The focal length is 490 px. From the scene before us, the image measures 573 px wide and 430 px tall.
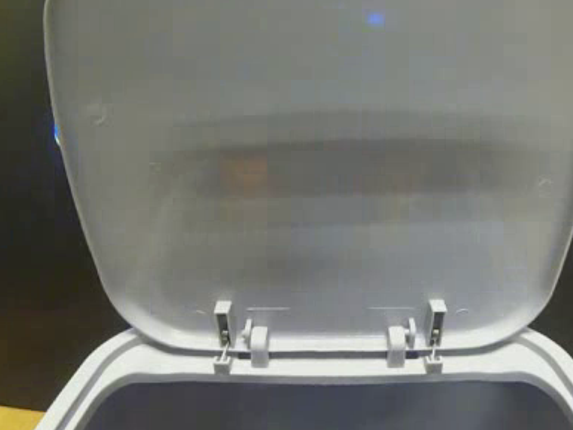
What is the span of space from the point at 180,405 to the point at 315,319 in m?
0.08

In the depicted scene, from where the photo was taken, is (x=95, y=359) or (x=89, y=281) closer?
(x=95, y=359)

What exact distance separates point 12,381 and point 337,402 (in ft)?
1.54

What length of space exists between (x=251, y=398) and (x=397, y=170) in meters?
0.12

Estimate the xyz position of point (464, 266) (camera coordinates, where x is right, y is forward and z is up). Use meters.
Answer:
(0.066, 0.167, -0.020)

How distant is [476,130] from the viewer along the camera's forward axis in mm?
149

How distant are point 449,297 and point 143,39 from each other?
154 millimetres

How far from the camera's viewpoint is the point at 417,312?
0.578 feet

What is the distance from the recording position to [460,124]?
0.15 m

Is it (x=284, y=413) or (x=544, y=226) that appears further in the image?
(x=284, y=413)

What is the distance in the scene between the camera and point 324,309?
18.1cm

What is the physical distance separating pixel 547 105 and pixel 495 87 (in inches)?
0.78

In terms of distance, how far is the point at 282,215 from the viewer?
0.17m

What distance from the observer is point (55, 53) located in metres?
0.15

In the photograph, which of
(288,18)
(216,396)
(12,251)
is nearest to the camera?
(288,18)

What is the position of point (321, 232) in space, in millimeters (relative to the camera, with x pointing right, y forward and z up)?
(12, 169, -7)

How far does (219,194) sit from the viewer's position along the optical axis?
0.549 feet

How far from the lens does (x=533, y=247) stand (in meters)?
0.16

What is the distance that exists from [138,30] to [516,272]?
0.17 m

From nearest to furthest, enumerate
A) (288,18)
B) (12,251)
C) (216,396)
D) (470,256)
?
(288,18), (470,256), (216,396), (12,251)

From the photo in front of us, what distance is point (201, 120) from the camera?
15.7cm

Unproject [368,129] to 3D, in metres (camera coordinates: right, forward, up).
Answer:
(0.026, 0.154, 0.033)

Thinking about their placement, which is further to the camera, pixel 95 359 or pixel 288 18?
pixel 95 359
